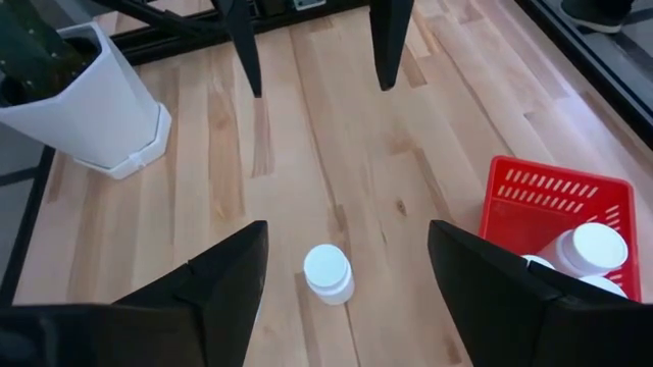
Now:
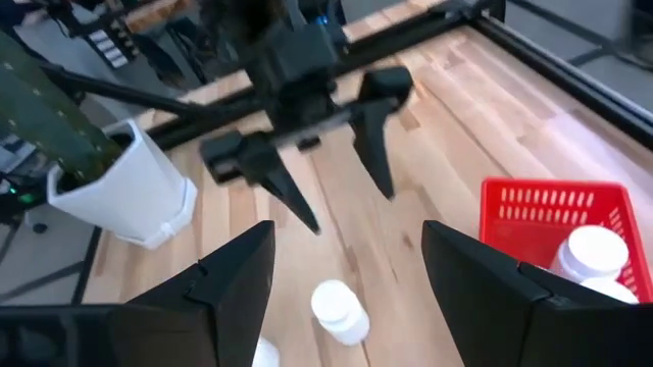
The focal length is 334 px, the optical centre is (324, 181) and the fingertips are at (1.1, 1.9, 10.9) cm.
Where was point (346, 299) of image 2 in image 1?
[340, 267]
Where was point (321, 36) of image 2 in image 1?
out of view
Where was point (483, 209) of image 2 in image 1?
[488, 190]
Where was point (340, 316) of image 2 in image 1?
[332, 282]
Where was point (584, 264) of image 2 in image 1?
[587, 261]
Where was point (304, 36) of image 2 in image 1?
out of view
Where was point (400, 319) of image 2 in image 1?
[386, 284]
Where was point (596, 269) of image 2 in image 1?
[598, 266]
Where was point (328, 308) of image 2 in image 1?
[321, 274]
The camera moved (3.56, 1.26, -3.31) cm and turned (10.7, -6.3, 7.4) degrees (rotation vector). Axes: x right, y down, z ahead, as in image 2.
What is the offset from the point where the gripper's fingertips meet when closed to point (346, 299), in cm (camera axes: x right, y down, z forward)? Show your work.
Match in image 1: (340, 267)
Lens distortion: small
With the camera's turn undone = (340, 267) rotated by (-10.7, 6.3, -7.4) degrees = (396, 334)
Parallax in x = 396 - 346 = 50 px
Pixels from centre = 396 - 324 = 72 px
Depth = (focal length · move right - pixels from centre · move ahead) / parallax = (334 · 3.56 - 72 · (-3.31)) / 50 = (1189.04 - (-238.32)) / 50 = 1427.36 / 50 = 28.5 cm
Right of the camera = (x - centre x) · depth / focal length = (346 - 324) · 28.5 / 334 = 1.9 cm
Down from the camera = (y - centre y) · depth / focal length = (299 - 181) · 28.5 / 334 = 10.1 cm
From the fingertips = (right, down, depth) - fingertips = (1.9, 10.1, 28.5) - (1.1, 1.9, 10.9) = (0.8, 8.2, 17.6) cm
Is that point where the fingertips would close? no
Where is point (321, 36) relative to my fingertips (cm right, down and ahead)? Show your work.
Match in image 1: out of view, so can't triangulate
Depth ≈ 22.5 cm
Right of the camera = (x - centre x) · depth / focal length = (321 - 324) · 22.5 / 334 = -0.2 cm
Down from the camera = (y - centre y) · depth / focal length = (36 - 181) · 22.5 / 334 = -9.8 cm
From the fingertips = (right, down, depth) - fingertips = (-0.2, -9.8, 22.5) - (1.1, 1.9, 10.9) = (-1.3, -11.7, 11.6) cm
Is that point where the fingertips would close? no
